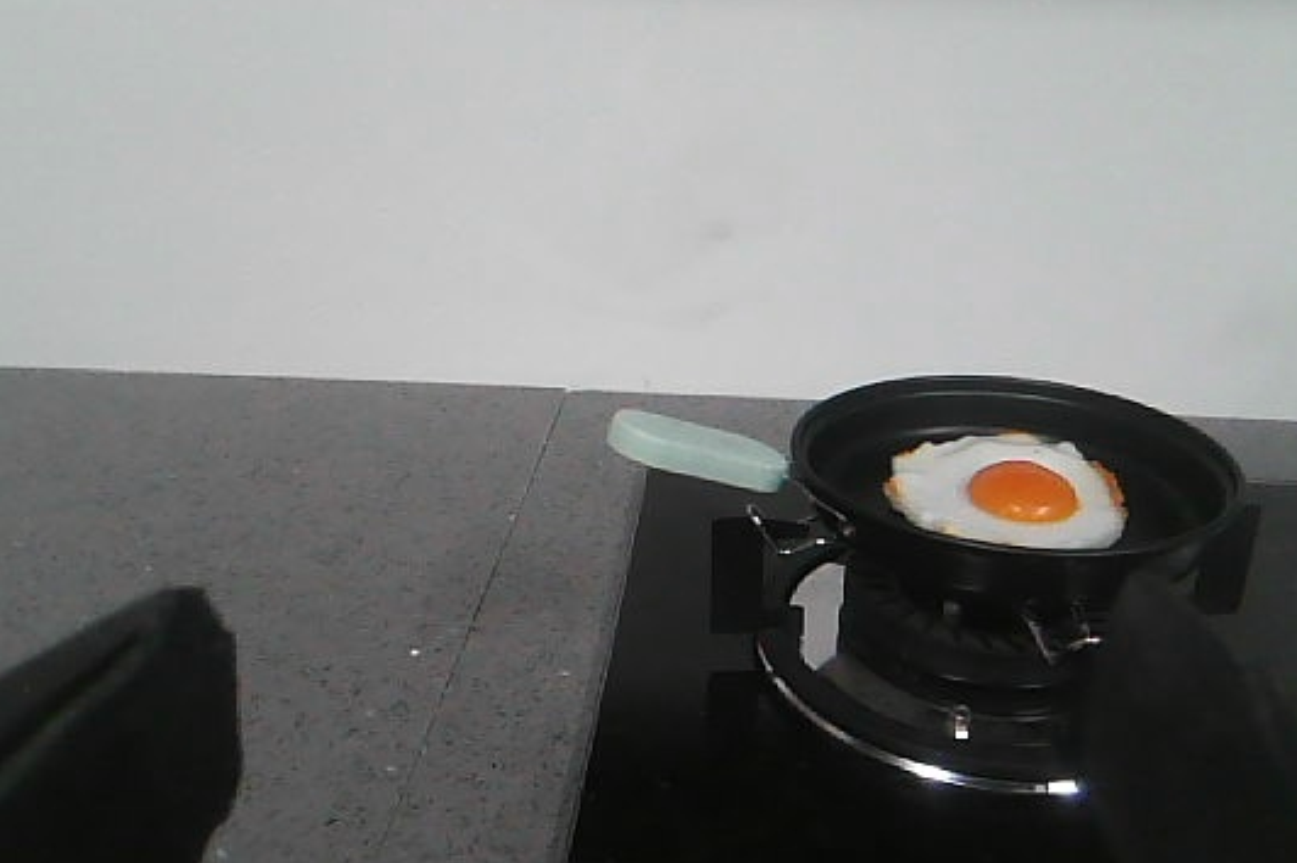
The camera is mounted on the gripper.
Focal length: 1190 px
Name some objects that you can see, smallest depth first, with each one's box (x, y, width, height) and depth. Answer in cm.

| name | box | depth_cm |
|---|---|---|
| fried egg | [885, 434, 241, 115] | 45.6 |
| black frying pan | [609, 375, 634, 237] | 46.4 |

